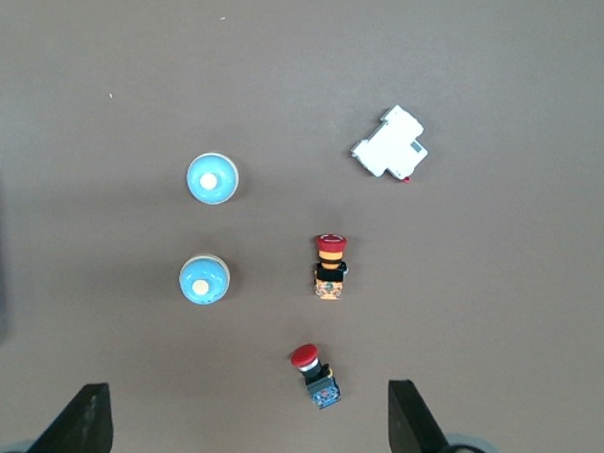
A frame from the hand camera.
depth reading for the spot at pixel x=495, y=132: 58.3 cm
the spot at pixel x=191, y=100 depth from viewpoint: 57.1 cm
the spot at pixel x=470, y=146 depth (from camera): 58.6 cm
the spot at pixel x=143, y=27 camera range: 55.3 cm
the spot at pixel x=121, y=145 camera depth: 58.0 cm
